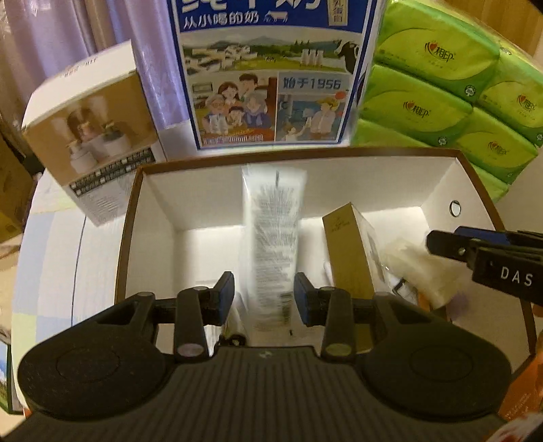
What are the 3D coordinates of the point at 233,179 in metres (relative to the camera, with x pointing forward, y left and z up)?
(0.228, 0.029, 0.034)

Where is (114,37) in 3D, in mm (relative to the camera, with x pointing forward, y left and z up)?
(743, 658, 774)

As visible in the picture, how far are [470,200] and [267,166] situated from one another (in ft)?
0.764

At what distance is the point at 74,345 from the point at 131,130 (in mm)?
227

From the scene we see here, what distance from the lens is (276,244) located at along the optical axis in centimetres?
16.2

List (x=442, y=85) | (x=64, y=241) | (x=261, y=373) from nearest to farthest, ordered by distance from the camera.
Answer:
(x=261, y=373), (x=442, y=85), (x=64, y=241)

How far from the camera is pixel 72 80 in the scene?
0.176m

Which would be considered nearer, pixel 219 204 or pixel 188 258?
pixel 219 204

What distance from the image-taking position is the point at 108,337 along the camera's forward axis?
0.187 feet

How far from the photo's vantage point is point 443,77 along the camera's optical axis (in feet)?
0.625

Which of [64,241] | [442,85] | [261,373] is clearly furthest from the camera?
[64,241]

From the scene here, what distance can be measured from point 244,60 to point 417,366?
1.008ft

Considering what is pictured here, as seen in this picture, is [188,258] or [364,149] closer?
[364,149]

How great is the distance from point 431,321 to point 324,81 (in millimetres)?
301

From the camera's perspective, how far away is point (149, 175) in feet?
0.685

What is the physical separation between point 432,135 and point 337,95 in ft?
0.450

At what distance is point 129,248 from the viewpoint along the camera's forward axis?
16.9 cm

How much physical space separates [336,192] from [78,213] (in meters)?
0.362

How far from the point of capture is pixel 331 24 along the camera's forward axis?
21.6cm

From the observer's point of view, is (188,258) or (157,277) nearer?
(157,277)

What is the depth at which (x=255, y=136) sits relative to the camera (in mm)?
358

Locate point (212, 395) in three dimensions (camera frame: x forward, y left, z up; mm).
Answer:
(44, 11, -39)

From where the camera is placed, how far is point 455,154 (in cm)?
22.7
